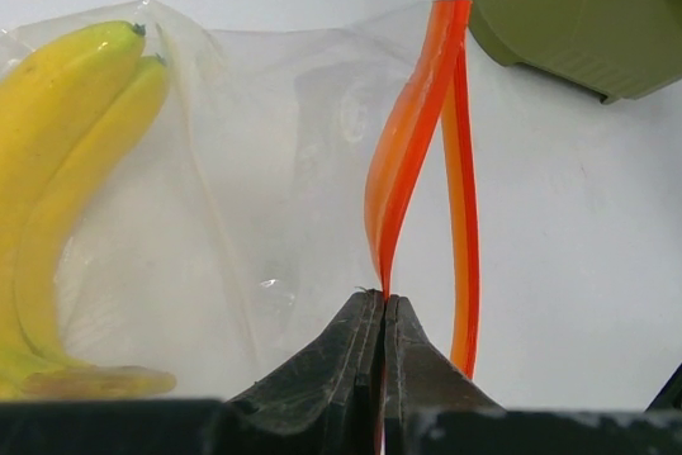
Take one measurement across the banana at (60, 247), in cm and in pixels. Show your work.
Actual span ≈ 13.6 cm
Opposite edges: (25, 336), (124, 89)
Apparent span = sqrt((124 - 25)^2 + (336 - 89)^2) = 266 px
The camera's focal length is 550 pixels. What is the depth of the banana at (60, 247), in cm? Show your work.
Depth = focal length * actual span / apparent span = 550 * 13.6 / 266 = 28.1 cm
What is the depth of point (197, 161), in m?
0.343
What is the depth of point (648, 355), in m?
0.518
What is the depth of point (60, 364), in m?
0.268
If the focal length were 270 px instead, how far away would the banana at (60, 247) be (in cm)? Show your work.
Depth = focal length * actual span / apparent span = 270 * 13.6 / 266 = 13.8 cm
